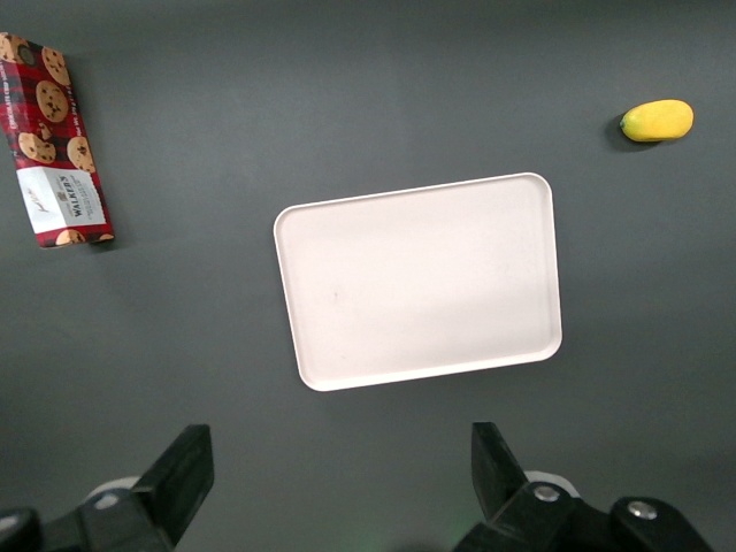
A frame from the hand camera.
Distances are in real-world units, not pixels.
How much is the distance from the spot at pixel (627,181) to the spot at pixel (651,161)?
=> 3.8 cm
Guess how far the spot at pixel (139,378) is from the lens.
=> 61.5 cm
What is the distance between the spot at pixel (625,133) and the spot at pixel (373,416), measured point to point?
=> 49.8 cm
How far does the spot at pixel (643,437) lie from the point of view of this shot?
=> 63.8 cm
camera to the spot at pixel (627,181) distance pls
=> 57.3 cm
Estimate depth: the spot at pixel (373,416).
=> 62.9 cm
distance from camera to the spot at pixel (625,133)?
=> 55.9 cm
